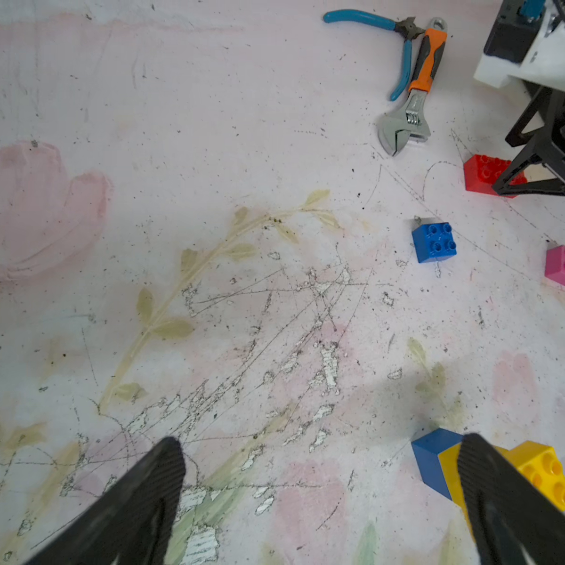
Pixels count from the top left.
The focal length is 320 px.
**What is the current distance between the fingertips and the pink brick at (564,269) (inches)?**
About 14 in straight-line.

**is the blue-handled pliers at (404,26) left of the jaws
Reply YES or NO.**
NO

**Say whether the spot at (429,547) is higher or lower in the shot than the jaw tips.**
The spot at (429,547) is lower in the shot.

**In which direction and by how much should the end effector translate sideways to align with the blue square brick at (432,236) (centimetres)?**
Probably 11 cm right.

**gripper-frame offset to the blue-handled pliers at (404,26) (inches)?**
It's 4 in right, 6 in up and 16 in forward.

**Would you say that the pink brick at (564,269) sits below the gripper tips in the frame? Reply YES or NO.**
NO.

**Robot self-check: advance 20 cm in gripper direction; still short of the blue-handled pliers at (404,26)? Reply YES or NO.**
YES

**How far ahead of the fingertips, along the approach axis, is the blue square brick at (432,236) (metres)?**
Something like 0.22 m.

